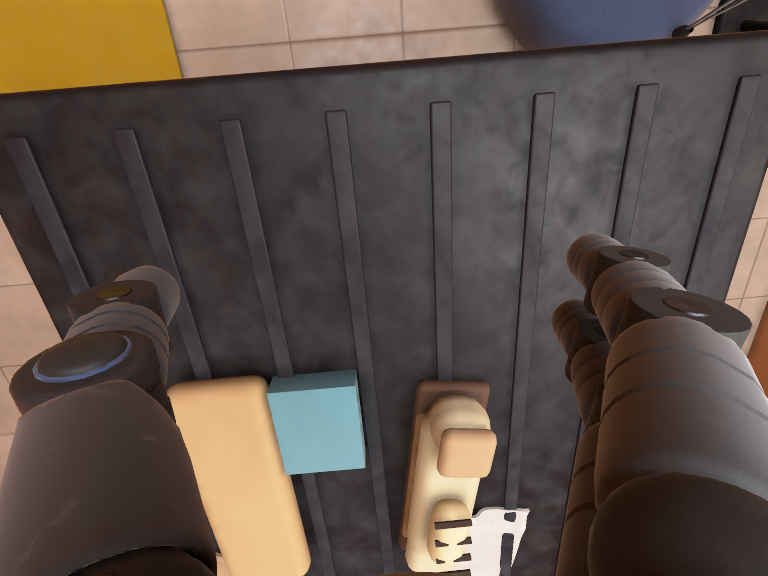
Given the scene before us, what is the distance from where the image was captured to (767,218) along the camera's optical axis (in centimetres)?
122.1

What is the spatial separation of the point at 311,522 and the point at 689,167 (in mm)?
712

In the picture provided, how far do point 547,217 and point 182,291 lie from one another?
0.43 m

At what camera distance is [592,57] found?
1.164 feet

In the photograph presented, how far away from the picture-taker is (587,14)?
2.645 feet

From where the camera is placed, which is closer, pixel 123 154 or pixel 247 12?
pixel 123 154

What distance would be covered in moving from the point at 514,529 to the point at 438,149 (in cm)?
61.8

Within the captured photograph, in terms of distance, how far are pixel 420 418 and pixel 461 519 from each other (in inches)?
5.05

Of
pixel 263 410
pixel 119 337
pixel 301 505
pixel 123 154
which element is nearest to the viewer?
pixel 119 337

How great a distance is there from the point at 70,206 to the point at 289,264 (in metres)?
0.23

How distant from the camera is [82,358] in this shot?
0.08 m

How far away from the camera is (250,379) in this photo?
0.45 meters

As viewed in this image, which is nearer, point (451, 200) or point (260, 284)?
point (451, 200)

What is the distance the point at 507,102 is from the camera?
1.202ft

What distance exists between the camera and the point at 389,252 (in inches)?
16.60

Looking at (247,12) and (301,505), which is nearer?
(301,505)

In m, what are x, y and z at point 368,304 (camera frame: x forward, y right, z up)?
(0.446, -0.019, -0.020)

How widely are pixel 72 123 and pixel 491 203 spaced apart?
0.43 m

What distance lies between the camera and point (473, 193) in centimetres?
40.0

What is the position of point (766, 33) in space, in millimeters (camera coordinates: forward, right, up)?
(357, 375, 250)

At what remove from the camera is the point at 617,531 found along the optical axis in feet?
0.14

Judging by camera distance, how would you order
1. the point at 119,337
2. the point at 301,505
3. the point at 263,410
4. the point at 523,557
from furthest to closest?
the point at 523,557 → the point at 301,505 → the point at 263,410 → the point at 119,337

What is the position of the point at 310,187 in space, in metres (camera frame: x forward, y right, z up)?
(0.389, -0.079, 0.107)
